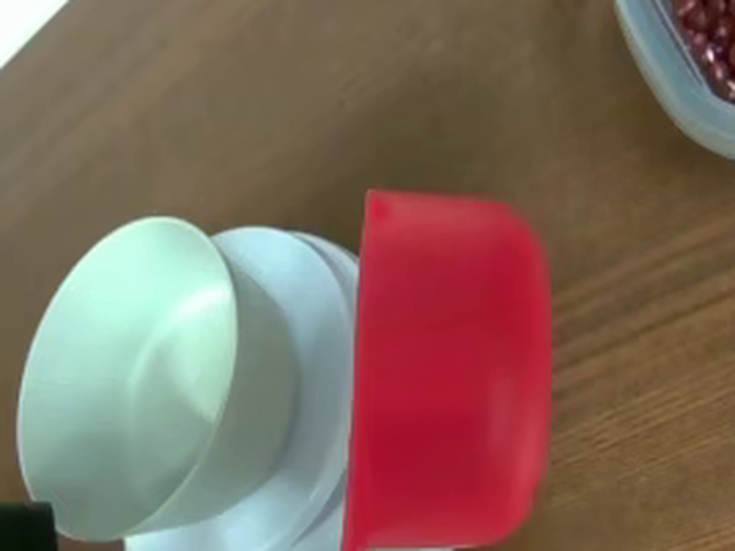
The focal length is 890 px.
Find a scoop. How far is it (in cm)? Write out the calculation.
Location: (451, 357)
Opposite edges: (355, 408), (547, 421)
Apparent size = sqrt((547 - 355)^2 + (421 - 408)^2) = 192 px
Real size ≈ 2.2 cm
Depth = focal length * real size / apparent size = 890 * 2.2 / 192 = 10.2 cm
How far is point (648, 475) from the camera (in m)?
0.283
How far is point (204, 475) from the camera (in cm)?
28.9
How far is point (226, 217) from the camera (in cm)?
44.5
